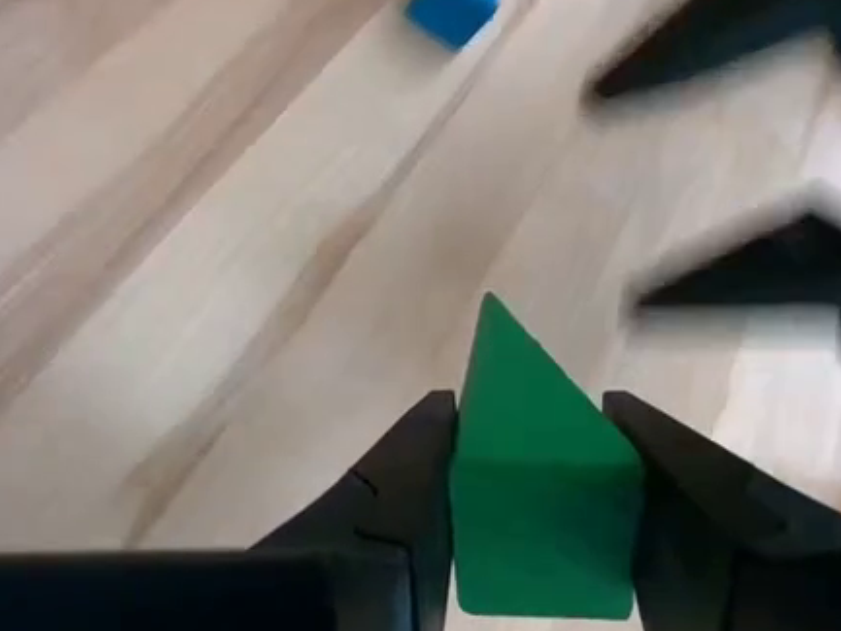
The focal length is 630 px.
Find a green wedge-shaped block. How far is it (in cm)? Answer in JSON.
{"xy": [546, 474], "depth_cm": 7.9}
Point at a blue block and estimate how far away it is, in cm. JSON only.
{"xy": [451, 8], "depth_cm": 24.0}
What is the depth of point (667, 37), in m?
0.117
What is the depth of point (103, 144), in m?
0.183
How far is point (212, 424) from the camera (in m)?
0.184
